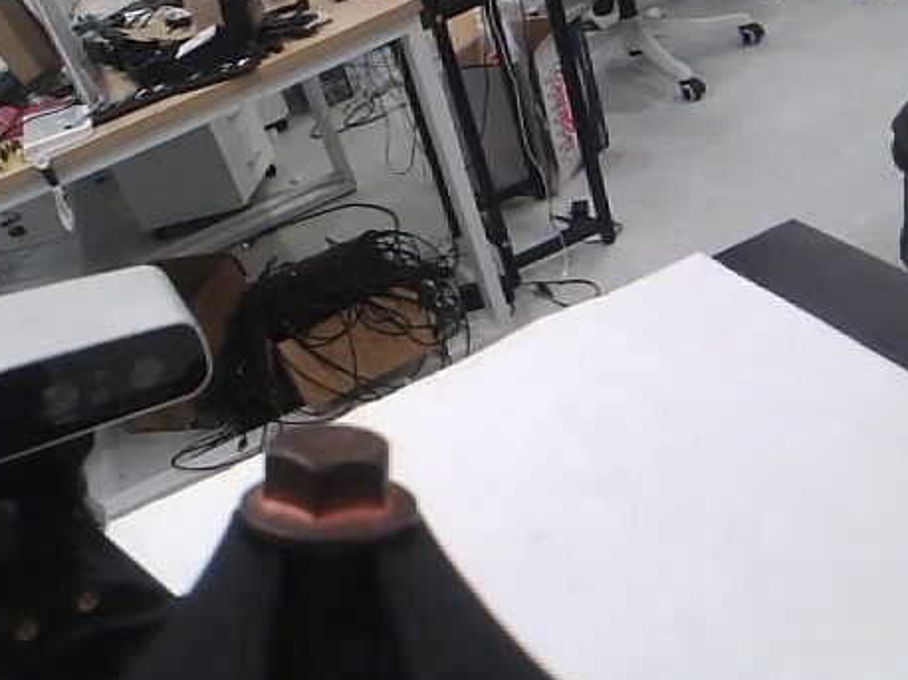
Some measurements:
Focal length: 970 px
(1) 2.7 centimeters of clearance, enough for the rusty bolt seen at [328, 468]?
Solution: Yes.
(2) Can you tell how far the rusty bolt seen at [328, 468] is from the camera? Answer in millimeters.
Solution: 103 millimeters.
